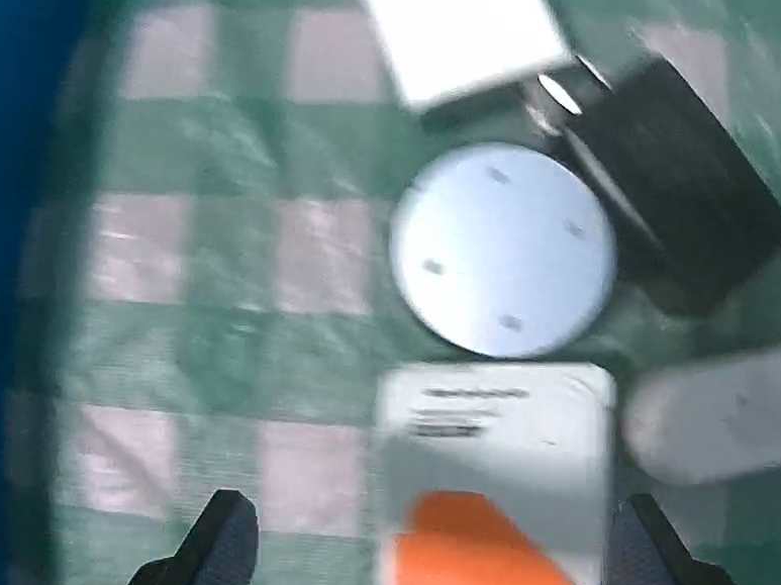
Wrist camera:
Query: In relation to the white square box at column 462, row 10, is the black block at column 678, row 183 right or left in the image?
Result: Right.
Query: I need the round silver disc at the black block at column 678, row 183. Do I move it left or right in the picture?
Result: Right.
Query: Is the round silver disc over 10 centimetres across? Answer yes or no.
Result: No.
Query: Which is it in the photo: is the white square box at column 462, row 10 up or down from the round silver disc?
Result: Up.
